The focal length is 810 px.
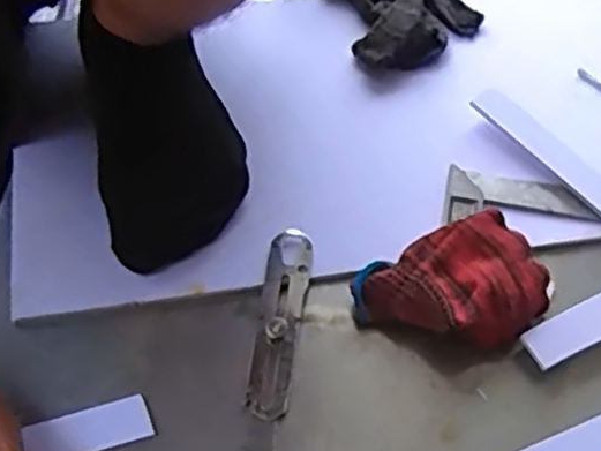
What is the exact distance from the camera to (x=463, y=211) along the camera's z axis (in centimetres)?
56.7

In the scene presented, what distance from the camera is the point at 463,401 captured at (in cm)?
49.3

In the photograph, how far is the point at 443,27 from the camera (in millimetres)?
654

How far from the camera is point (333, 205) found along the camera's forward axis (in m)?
0.65

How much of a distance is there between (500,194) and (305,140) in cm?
16.7

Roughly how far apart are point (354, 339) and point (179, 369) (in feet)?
0.36

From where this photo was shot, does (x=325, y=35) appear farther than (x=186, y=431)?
Yes

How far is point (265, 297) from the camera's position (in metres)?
0.53

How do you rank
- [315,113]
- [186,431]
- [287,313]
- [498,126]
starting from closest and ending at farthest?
[186,431] → [287,313] → [498,126] → [315,113]

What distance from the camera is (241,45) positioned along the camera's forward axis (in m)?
0.69

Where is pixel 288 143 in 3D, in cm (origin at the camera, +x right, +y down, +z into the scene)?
(-0.9, -6.5, 66.5)

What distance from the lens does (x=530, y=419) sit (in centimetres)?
48.0

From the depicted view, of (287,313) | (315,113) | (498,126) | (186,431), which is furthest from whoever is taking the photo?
(315,113)

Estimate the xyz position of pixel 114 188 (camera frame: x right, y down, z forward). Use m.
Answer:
(-0.122, -0.024, 0.557)

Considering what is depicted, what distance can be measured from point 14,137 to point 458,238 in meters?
0.33

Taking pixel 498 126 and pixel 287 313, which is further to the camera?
pixel 498 126

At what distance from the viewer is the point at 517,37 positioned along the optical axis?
2.203 ft

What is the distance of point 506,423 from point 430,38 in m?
0.31

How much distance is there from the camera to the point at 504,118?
0.61m

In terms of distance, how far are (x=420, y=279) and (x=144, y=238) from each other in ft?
0.60

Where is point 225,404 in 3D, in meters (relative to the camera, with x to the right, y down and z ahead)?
(-0.045, 0.107, 0.487)

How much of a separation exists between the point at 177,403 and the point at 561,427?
0.23m

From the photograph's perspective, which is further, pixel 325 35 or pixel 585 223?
pixel 325 35
